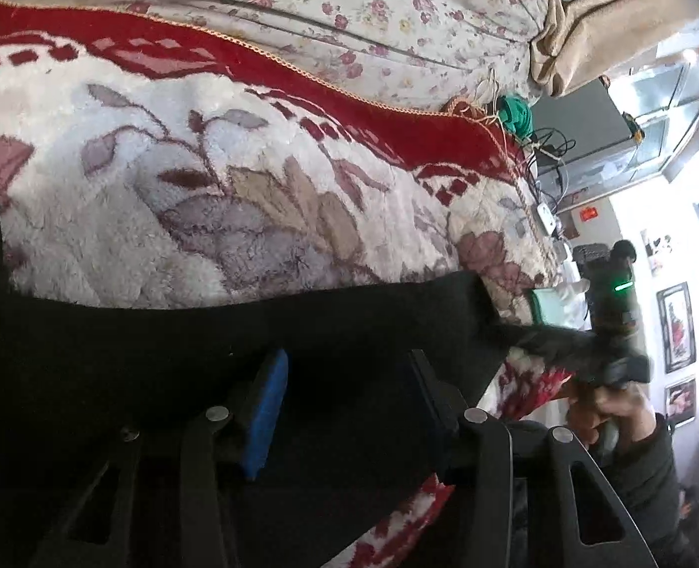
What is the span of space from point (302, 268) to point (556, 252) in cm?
55.4

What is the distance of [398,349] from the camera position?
17.6cm

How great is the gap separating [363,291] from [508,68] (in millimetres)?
649

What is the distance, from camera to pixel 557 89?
1.705ft

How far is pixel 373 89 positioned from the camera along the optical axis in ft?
1.24

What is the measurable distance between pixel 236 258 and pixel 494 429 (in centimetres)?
12.2

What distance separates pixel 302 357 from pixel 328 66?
0.35 metres

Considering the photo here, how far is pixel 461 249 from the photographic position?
416 mm

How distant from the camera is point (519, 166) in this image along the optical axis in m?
0.53

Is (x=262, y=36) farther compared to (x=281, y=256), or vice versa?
(x=262, y=36)

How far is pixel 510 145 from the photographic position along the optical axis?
0.52 metres

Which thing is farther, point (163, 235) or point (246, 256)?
point (246, 256)

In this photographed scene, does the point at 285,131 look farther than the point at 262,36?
No

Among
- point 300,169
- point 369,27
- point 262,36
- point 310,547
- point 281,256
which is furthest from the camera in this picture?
point 369,27

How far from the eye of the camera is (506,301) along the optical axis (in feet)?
1.28

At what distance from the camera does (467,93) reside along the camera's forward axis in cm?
46.6

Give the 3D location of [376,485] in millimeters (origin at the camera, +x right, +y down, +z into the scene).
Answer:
(14, 101, 130)

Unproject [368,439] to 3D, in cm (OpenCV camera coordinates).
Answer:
(1.0, 7.7, 13.9)

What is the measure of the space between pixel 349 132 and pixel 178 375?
287 mm

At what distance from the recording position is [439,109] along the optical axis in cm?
46.4

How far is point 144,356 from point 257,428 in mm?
49

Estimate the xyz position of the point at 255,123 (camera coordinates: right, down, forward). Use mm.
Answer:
(-59, -101, 168)

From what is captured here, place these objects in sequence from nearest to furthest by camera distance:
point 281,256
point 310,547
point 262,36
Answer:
1. point 310,547
2. point 281,256
3. point 262,36
